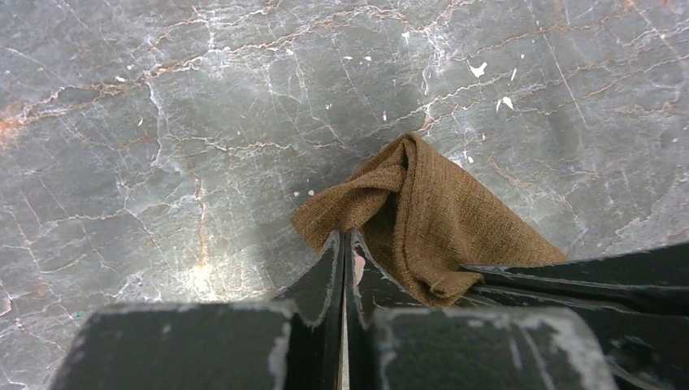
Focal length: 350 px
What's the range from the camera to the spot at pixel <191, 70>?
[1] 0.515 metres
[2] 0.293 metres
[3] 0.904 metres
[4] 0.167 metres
[4]
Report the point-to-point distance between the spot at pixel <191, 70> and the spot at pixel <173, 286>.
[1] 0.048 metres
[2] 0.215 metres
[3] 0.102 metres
[3]
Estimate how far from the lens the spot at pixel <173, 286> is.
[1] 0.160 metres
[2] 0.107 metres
[1]
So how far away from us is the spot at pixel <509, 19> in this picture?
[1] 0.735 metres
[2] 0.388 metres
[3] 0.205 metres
[3]
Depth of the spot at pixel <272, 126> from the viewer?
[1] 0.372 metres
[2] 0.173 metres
[2]
